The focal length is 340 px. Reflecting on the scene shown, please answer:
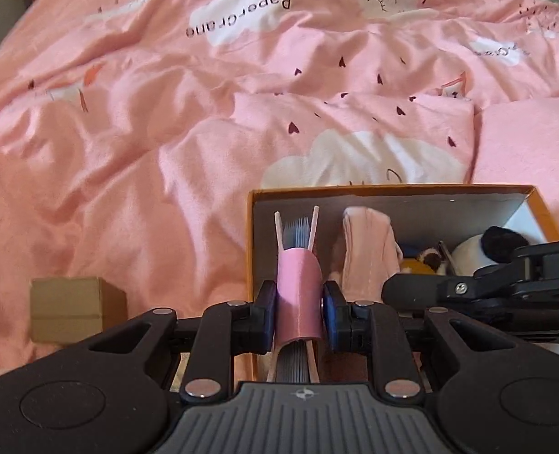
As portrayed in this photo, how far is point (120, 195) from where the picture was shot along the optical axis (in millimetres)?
266

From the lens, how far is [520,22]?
2.098 feet

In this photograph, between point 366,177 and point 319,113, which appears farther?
point 319,113

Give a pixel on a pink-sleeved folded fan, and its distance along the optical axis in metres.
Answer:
(298, 292), 0.132 metres

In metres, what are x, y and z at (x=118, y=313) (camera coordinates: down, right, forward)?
(0.062, -0.114, 0.217)

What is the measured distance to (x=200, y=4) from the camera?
1.507ft

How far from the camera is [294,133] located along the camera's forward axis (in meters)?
0.308

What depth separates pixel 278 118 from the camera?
0.316 m

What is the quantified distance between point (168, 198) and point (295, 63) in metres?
0.249

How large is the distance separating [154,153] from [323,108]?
0.185m

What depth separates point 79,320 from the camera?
7.27 inches

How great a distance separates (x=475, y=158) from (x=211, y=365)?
378 mm

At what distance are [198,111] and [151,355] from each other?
0.315 metres

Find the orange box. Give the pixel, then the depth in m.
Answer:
(393,191), 0.198 m

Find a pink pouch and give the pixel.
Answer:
(369, 245)

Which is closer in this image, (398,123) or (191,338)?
(191,338)

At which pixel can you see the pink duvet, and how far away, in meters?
(166,94), 0.348 meters

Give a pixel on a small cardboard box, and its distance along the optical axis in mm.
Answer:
(74, 307), 187 mm

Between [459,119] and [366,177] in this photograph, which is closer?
[366,177]

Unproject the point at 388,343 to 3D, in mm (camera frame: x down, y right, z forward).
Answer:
(30, 27, 79)

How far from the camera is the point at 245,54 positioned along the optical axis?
0.440m

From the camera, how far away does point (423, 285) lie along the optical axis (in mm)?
132
